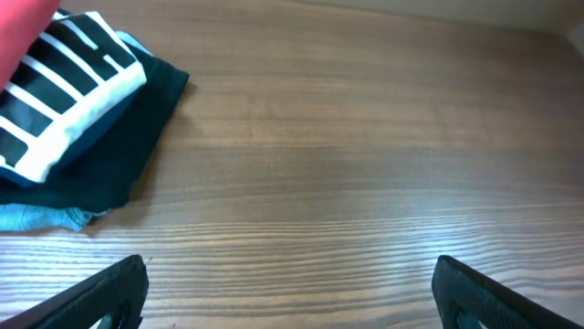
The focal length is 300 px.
L/R offset from the gripper to the dark garment at pixel column 89, row 186	21.9 centimetres to the left.
jaws-to-red fabric at pixel column 25, row 14 translation	22.5 centimetres to the left; 7.8 centimetres up; 20.8 centimetres forward.
axial distance tip to the dark garment at pixel column 89, row 186	20.3 centimetres.
